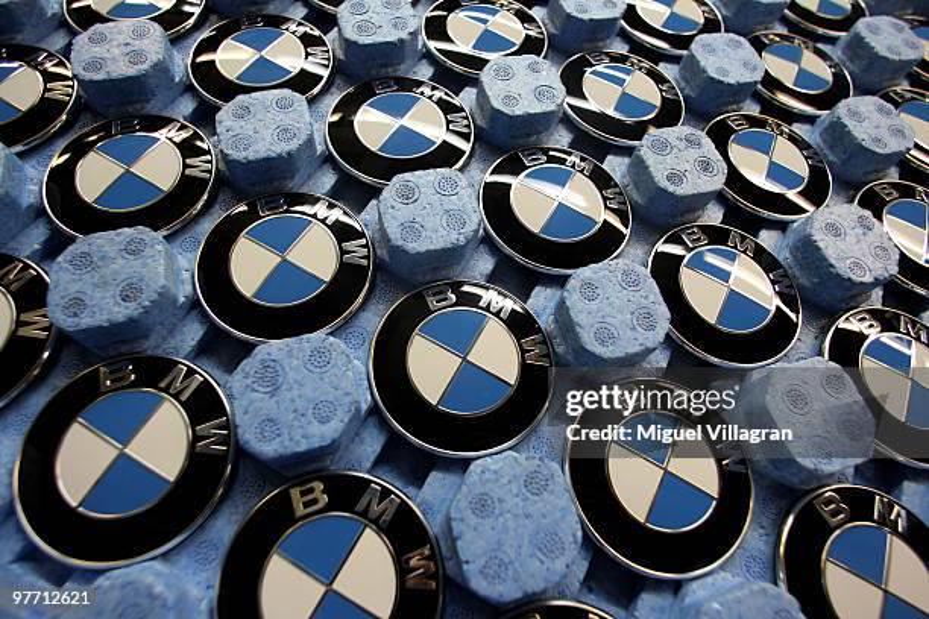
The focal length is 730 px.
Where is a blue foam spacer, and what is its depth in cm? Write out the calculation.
Location: (513, 527)
Edges: (510, 603), (513, 452)
Size in the image = sqrt((513 - 510)^2 + (603 - 452)^2) = 151 px
Real size: about 4.9 cm
Distance = focal length * real size / size in the image = 730 * 4.9 / 151 = 23.7 cm
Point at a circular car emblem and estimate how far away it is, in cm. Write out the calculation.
Location: (125, 461)
Edges: (34, 540), (214, 383)
Size in the image = sqrt((214 - 34)^2 + (540 - 383)^2) = 239 px
Real size: about 8.1 cm
Distance = focal length * real size / size in the image = 730 * 8.1 / 239 = 24.7 cm
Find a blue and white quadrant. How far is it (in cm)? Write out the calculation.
Location: (122, 452)
Edges: (64, 498), (179, 408)
Size in the image = sqrt((179 - 64)^2 + (498 - 408)^2) = 146 px
Real size: about 4.9 cm
Distance = focal length * real size / size in the image = 730 * 4.9 / 146 = 24.5 cm
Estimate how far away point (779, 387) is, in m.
0.28
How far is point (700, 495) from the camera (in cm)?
26.2
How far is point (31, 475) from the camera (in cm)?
24.2
